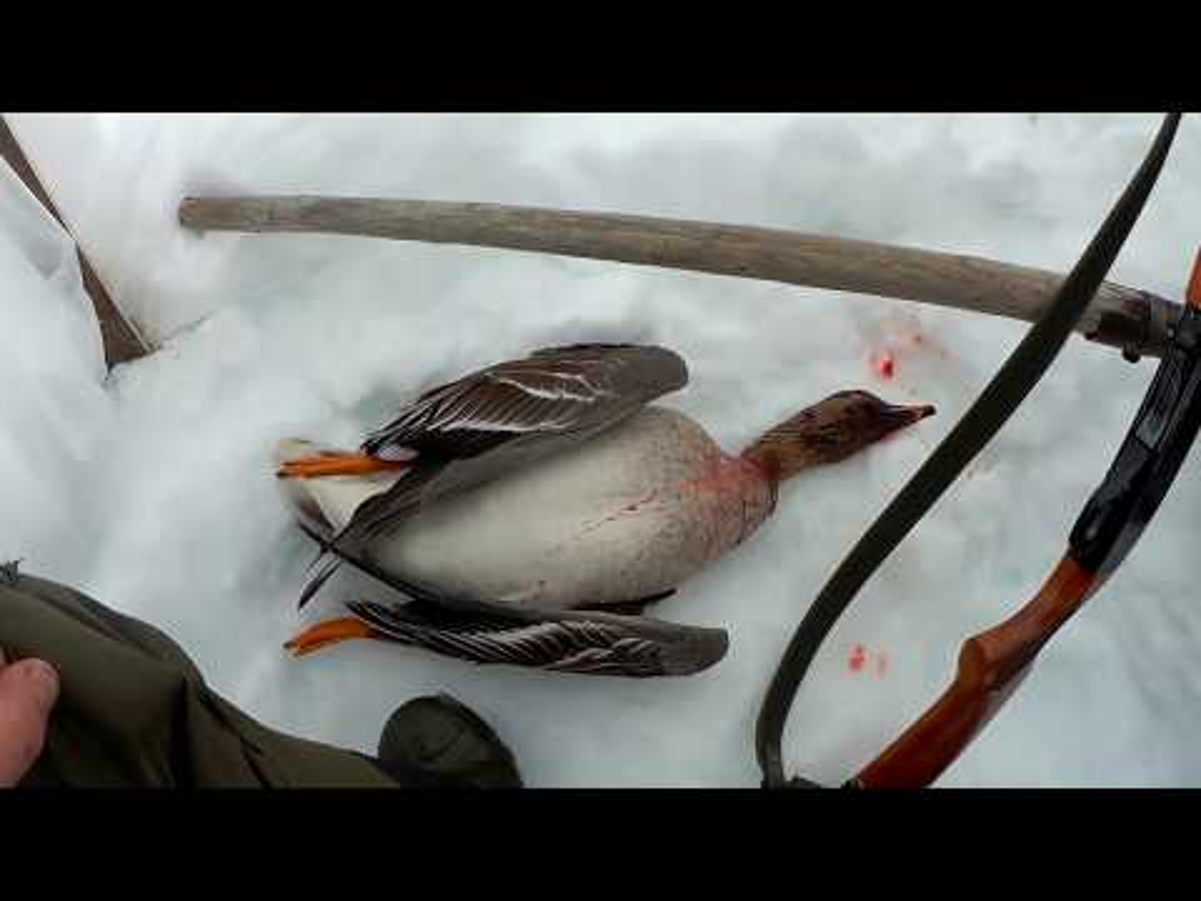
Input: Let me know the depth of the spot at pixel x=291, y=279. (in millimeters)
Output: 1594 millimeters
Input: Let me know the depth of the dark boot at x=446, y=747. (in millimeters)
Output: 1410 millimeters
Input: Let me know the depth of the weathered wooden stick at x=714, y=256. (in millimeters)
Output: 1337 millimeters
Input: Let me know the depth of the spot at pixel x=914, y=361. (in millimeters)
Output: 1549 millimeters
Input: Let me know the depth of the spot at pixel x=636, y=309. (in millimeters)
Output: 1563 millimeters
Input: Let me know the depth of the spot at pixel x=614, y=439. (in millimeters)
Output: 1388 millimeters
